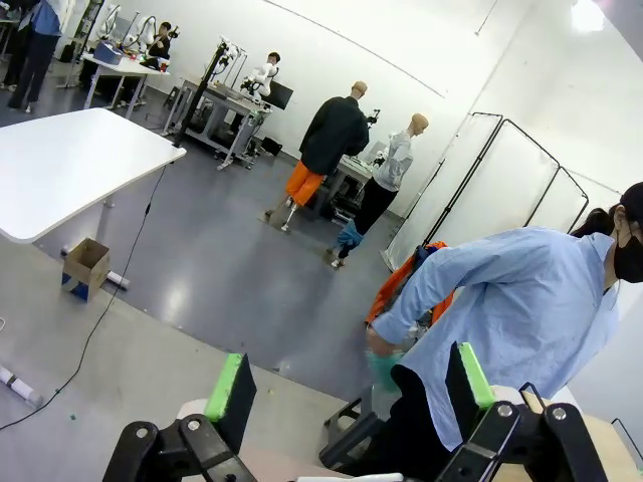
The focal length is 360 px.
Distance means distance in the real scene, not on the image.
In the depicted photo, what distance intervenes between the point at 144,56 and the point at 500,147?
15.730ft

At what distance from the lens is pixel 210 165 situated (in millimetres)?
4754

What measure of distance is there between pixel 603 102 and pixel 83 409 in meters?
5.679

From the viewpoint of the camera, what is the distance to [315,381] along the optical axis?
7.399 ft

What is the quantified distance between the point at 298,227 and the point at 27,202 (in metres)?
3.690

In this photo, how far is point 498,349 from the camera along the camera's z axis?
0.729 meters

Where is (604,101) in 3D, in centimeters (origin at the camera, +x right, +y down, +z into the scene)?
(358.1, -183.7, 335.2)

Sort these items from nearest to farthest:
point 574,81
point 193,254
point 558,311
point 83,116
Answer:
point 558,311 < point 83,116 < point 193,254 < point 574,81

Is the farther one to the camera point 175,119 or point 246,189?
point 175,119

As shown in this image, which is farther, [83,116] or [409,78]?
[409,78]

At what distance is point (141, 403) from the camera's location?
143.5 centimetres

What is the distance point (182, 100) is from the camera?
205.88 inches

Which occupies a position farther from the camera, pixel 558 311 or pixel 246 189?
pixel 246 189

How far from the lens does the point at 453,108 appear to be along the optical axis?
6352 mm

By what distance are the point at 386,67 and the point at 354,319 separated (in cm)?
495.1

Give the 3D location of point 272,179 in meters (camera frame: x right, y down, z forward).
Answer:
(-0.767, -1.051, 5.589)

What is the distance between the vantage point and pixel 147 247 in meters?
2.501

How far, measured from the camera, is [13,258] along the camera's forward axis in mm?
1579

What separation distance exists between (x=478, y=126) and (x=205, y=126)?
3.948 metres

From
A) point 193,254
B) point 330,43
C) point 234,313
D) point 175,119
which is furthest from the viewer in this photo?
point 330,43

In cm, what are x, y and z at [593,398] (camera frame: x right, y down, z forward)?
(188.9, 105.5, 187.2)

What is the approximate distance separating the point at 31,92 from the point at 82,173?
360.1cm

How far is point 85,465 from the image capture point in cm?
102.2
